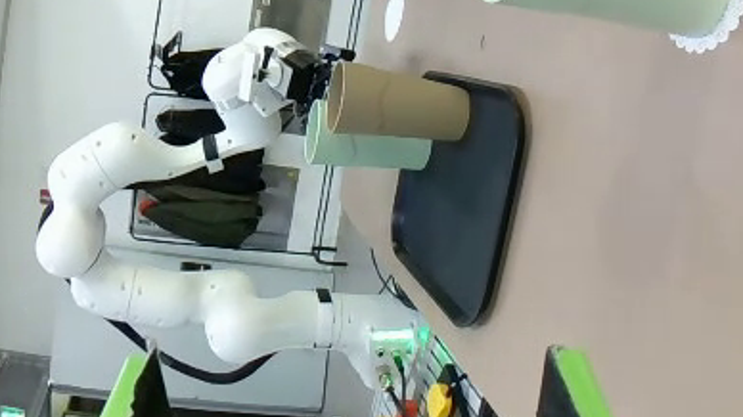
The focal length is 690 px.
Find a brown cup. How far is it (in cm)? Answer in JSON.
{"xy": [374, 102], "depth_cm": 77.0}
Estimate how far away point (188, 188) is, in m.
4.294
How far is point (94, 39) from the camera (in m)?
4.320
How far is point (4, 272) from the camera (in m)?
4.557
